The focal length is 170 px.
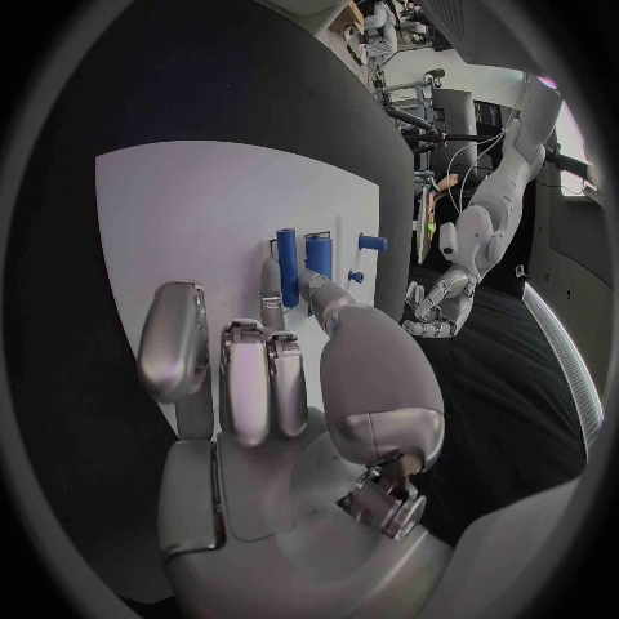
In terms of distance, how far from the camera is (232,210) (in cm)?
11.6

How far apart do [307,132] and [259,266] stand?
131 millimetres

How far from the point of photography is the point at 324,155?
17.4cm

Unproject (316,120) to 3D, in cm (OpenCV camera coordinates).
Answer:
(1.3, -17.5, 15.4)

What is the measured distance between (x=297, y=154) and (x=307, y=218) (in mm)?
56

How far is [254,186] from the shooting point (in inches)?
4.86

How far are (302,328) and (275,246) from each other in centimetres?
9.0

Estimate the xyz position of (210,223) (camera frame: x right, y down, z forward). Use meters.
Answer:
(-0.067, -0.048, 0.106)

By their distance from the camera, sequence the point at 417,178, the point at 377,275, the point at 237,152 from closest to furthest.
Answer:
the point at 237,152, the point at 377,275, the point at 417,178

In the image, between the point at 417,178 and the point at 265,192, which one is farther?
the point at 417,178

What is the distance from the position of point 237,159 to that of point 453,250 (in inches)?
14.83

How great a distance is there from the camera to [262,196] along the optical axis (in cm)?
13.1

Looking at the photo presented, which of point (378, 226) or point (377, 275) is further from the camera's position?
point (377, 275)

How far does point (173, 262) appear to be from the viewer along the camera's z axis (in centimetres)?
9.3

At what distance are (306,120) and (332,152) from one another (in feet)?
0.167

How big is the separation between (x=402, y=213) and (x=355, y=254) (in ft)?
1.150

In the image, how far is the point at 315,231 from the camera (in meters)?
0.184

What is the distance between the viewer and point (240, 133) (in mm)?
104

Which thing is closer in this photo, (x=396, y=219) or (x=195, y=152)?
(x=195, y=152)

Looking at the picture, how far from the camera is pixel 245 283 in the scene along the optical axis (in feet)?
0.452

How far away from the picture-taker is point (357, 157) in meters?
0.227

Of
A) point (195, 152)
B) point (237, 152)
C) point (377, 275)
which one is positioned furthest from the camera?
point (377, 275)

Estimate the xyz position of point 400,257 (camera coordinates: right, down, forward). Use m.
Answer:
(0.305, -0.133, 0.498)
